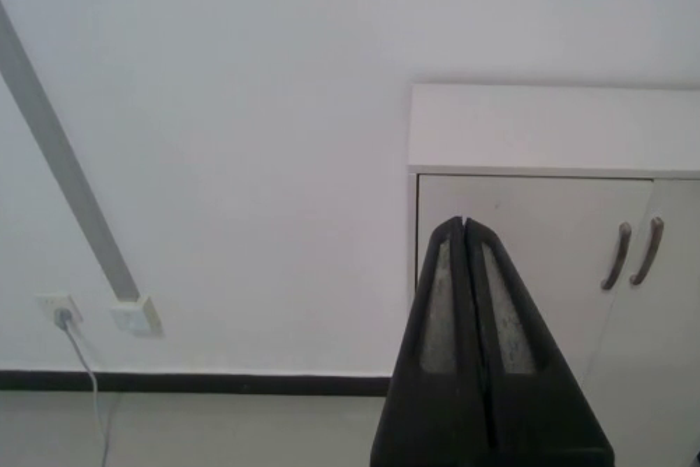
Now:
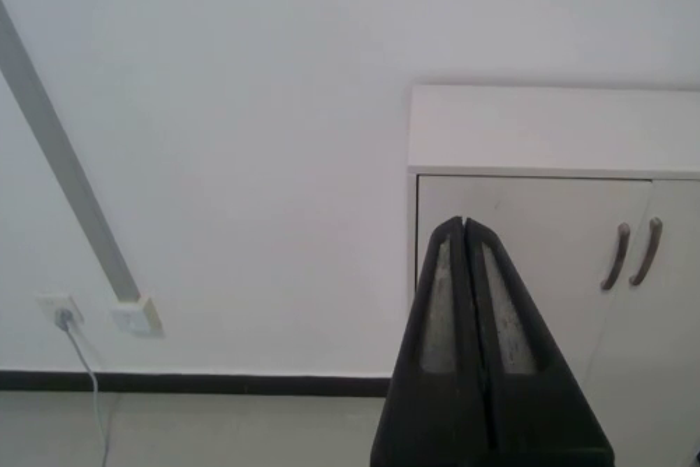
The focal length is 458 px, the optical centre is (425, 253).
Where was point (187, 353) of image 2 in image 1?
[187, 352]
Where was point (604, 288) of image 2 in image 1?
[604, 288]
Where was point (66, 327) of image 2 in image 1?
[65, 327]
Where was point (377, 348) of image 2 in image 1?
[377, 348]
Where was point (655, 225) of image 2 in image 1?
[657, 225]
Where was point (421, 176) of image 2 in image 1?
[421, 176]
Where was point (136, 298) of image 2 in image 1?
[135, 298]
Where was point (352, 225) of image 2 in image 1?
[352, 225]
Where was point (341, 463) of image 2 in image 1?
[340, 463]
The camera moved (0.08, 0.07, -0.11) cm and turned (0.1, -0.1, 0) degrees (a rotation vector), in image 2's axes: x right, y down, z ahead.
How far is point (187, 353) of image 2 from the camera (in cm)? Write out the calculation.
Same point in image 1: (187, 352)
Lens distortion: small
With the camera's turn undone = (187, 352) rotated by (-0.1, 0.1, 0) degrees = (188, 353)
Shift in x = 188 − 187 = 1 px, too small to triangulate
Depth by eye ≈ 92.4 cm
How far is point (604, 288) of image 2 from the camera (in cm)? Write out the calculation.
Same point in image 1: (604, 288)
Lens distortion: small
With the camera's turn undone = (604, 288) rotated by (-0.1, 0.1, 0) degrees = (605, 289)
Shift in x = 605 − 604 = 1 px, too small to triangulate
Depth by eye ≈ 49.0 cm
